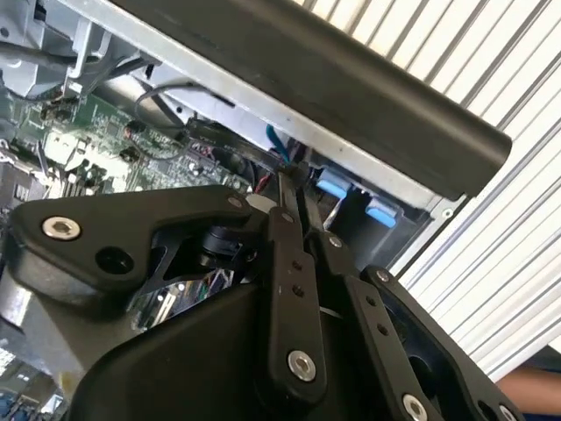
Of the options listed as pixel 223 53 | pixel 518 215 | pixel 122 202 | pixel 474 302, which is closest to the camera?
pixel 122 202

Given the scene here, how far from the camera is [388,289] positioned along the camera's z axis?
0.358ft

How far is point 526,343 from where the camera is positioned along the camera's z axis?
16.05 inches

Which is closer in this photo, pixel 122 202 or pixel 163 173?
pixel 122 202

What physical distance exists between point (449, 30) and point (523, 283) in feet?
0.908

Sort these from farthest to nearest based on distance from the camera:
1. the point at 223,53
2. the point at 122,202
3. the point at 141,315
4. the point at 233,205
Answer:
the point at 141,315
the point at 223,53
the point at 233,205
the point at 122,202

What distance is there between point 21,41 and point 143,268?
0.246 meters

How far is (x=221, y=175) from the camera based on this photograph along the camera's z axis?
0.343m

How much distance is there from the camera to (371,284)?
0.110 metres

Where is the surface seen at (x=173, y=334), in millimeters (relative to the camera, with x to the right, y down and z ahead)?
(-20, 24, 66)

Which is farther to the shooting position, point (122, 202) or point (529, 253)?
point (529, 253)

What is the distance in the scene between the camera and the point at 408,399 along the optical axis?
66 millimetres

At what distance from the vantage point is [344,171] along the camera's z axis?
0.601 ft

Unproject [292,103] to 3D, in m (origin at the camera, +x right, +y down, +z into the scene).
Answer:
(0.006, -0.049, 0.159)

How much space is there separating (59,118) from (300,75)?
11.65 inches

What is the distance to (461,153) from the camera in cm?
15.9

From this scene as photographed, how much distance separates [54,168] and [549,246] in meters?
0.519

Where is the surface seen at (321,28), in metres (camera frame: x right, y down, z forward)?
(0.018, -0.079, 0.150)

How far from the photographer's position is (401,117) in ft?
0.512

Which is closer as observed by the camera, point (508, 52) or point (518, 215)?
point (508, 52)

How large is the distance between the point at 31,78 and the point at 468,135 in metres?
0.281

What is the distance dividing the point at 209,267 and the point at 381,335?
5.3 cm

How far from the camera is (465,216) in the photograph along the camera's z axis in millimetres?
351
